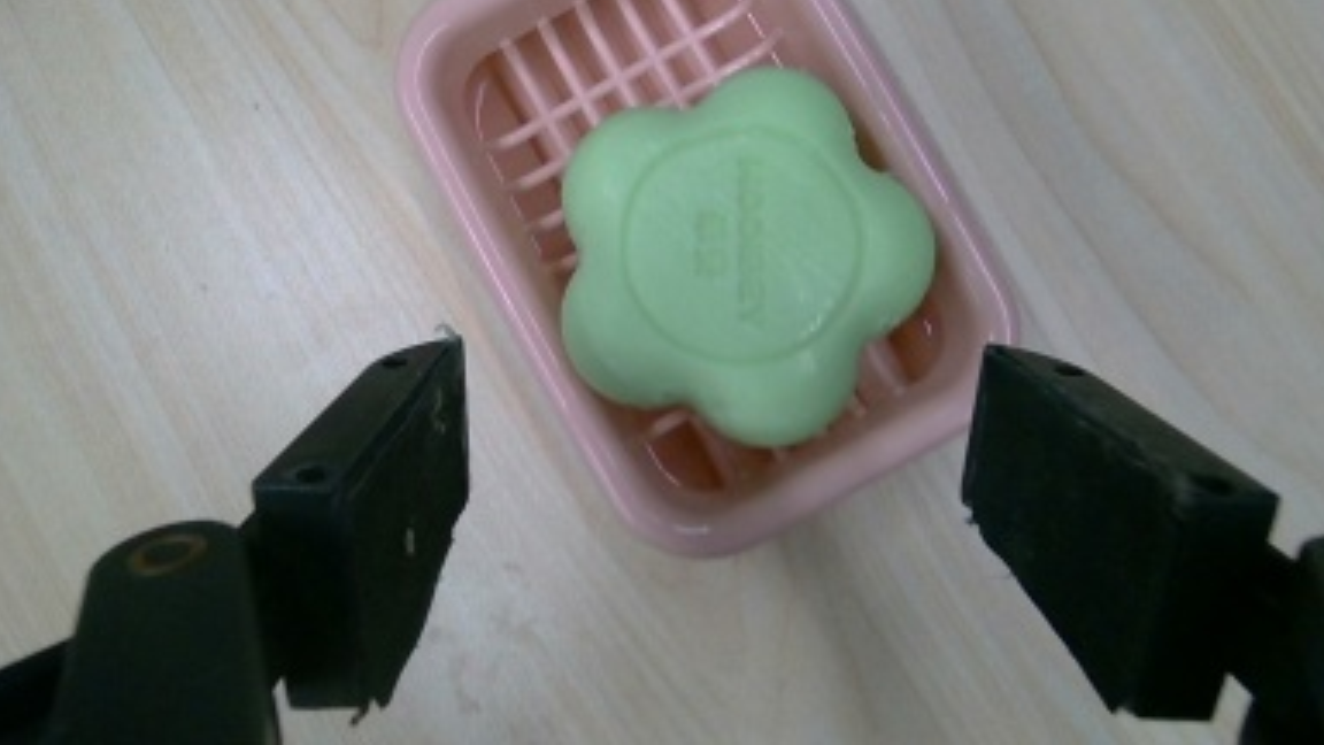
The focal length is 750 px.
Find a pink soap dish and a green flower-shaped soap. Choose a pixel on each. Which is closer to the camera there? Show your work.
Pink soap dish: at (484, 36), depth ~ 14.7 cm
Green flower-shaped soap: at (746, 256), depth ~ 11.9 cm
Comparison: 11.9 < 14.7
Closer to the camera: green flower-shaped soap
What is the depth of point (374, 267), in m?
0.175
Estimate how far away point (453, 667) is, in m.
0.172
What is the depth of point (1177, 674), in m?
0.068
